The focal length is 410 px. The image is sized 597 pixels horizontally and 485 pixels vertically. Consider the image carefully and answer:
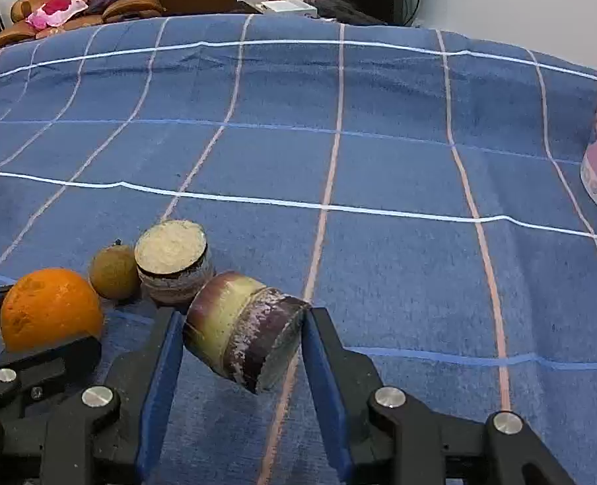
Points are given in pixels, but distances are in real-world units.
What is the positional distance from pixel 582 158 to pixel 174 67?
37.3 centimetres

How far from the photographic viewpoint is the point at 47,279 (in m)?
0.143

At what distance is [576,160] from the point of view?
10.86 inches

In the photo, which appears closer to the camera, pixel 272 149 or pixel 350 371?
pixel 350 371

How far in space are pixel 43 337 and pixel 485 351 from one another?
0.180 metres

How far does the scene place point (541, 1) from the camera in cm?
84.3

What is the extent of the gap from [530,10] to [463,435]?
1262 mm

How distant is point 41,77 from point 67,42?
5.1 centimetres

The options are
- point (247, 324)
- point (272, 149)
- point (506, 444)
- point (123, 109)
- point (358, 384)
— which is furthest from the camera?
point (123, 109)

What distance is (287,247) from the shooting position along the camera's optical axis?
0.686ft

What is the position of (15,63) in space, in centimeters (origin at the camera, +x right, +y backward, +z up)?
(-34.7, -37.8, 22.2)

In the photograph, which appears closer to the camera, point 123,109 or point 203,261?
point 203,261

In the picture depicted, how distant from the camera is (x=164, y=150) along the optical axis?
0.278 meters

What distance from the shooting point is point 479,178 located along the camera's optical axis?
0.834ft

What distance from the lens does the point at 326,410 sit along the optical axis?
0.288 ft

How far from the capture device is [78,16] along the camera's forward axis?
2.587 m

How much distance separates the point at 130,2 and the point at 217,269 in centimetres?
336.4

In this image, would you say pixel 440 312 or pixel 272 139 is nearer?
pixel 440 312

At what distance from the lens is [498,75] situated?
291 millimetres

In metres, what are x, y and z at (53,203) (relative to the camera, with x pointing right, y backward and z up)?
(-0.162, -0.234, 0.024)

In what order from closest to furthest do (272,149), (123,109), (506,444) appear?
(506,444), (272,149), (123,109)

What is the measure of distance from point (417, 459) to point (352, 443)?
0.014 meters

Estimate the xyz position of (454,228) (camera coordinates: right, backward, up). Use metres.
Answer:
(0.088, -0.216, 0.007)
